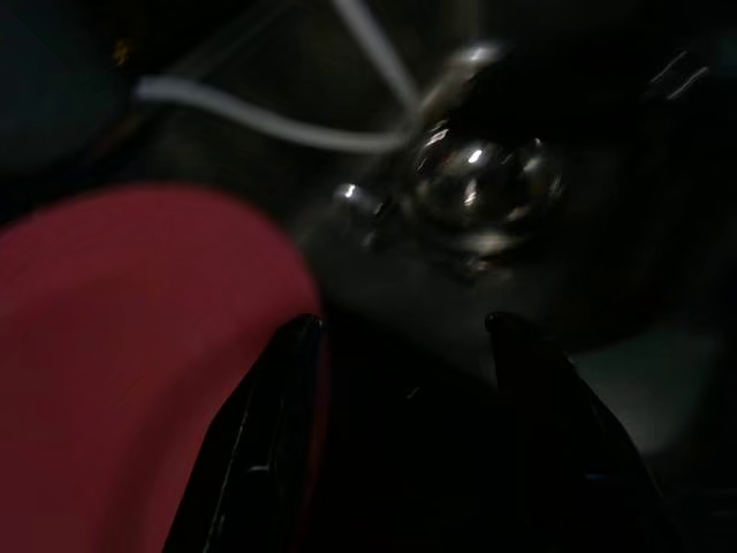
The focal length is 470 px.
What's the camera's distance to the plate seen at x=128, y=369 (centimetres)?
18.1
What's the camera's distance to the surface at x=496, y=269 (centimetres)?
43.5
What's the camera's distance to the surface at x=223, y=378 (centimetres)?
16.2
